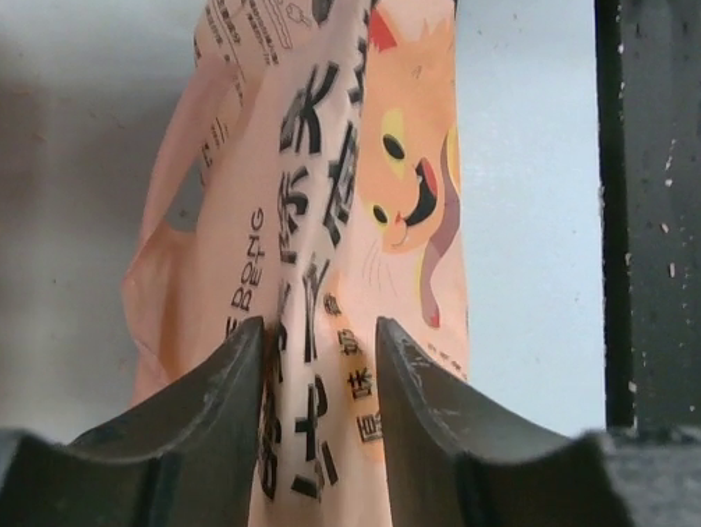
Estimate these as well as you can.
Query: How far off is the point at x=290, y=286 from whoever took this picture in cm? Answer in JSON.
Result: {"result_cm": 13.2}
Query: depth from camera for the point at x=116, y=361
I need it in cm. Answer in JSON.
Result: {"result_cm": 27.5}
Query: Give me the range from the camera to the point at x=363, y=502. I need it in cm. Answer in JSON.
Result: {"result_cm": 14.0}
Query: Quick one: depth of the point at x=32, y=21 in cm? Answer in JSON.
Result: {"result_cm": 27.8}
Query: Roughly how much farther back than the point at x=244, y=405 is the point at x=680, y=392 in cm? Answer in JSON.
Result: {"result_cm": 23.4}
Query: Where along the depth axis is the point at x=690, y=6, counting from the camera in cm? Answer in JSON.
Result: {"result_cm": 36.4}
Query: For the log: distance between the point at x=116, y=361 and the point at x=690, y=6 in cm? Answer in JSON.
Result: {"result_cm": 42.1}
